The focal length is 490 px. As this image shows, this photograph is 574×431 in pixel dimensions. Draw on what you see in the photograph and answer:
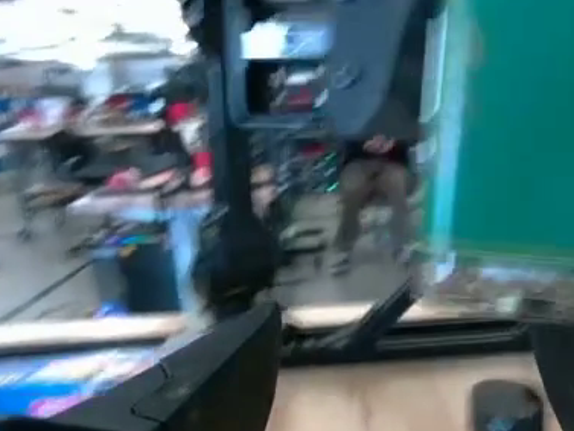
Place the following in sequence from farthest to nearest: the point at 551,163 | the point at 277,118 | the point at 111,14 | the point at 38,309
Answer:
the point at 111,14
the point at 38,309
the point at 277,118
the point at 551,163

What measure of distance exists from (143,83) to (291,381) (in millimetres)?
3428

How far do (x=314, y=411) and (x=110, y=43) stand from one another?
3.518 meters

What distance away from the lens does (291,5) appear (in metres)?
0.177

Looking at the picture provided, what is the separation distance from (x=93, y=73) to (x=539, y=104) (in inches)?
158.76

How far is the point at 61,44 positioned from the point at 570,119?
156.96 inches

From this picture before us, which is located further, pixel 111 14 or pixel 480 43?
pixel 111 14

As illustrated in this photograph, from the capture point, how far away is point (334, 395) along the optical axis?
1.658 feet

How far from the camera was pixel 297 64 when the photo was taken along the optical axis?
0.587 ft

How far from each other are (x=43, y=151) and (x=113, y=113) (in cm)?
65.2

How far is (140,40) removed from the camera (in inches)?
137.89

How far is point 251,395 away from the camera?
83 mm

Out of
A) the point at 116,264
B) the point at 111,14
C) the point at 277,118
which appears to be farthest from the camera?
the point at 111,14

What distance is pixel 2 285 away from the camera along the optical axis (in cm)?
333.5

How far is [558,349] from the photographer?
8.9cm

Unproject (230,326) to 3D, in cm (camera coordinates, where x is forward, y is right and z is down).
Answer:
(9.0, -1.0, 2.0)

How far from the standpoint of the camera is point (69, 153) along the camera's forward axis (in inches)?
153.27

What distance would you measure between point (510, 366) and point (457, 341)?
0.220 ft

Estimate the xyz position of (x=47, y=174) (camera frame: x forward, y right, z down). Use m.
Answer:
(3.977, -1.746, -0.298)

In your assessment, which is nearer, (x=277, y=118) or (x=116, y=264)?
(x=277, y=118)

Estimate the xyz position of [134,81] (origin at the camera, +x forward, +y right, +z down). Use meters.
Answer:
(3.659, -1.033, -0.926)

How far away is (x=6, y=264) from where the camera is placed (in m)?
3.687

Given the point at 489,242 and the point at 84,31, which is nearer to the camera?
the point at 489,242
